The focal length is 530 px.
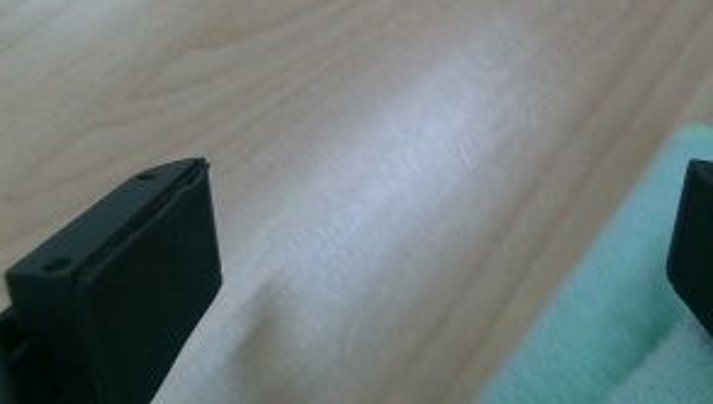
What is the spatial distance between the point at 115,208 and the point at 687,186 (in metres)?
0.093

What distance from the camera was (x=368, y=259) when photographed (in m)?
0.136

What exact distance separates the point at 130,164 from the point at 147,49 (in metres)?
0.037

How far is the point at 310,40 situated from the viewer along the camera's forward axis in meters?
0.161

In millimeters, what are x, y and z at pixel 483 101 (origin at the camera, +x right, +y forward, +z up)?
(38, 153, 30)

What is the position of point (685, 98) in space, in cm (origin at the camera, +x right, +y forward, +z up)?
(10.3, 15.4, 3.2)

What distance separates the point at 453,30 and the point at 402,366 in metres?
0.102

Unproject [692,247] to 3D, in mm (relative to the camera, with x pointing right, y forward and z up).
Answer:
(57, 84, -8)

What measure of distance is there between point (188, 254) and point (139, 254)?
0.014 metres

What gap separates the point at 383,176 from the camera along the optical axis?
0.474ft

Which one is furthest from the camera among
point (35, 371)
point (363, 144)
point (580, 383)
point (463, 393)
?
point (363, 144)

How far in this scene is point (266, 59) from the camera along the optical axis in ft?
0.519

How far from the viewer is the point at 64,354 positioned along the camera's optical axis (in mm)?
70

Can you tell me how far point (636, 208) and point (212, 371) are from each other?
109 millimetres

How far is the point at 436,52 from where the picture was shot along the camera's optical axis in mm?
159

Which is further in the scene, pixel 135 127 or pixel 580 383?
pixel 135 127

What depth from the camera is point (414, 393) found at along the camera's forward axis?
0.124 metres

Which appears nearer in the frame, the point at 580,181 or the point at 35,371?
the point at 35,371

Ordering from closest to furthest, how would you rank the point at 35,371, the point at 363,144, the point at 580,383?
1. the point at 35,371
2. the point at 580,383
3. the point at 363,144

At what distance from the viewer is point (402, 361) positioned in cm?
12.7

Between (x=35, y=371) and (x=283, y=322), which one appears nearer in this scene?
(x=35, y=371)

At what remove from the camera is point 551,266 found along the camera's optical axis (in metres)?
0.135

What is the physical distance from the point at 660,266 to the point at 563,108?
6.0 centimetres
